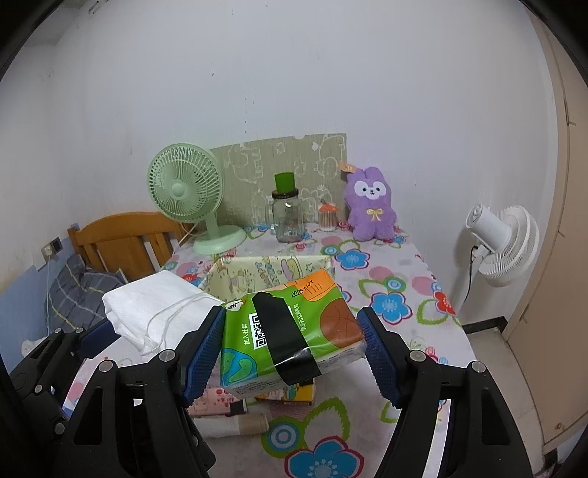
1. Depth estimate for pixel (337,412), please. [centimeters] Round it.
22
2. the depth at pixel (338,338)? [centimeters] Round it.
10
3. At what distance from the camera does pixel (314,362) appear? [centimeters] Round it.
9
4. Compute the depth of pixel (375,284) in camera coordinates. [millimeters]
430
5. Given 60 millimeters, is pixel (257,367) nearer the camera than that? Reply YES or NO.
NO
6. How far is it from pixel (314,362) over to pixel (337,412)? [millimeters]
202
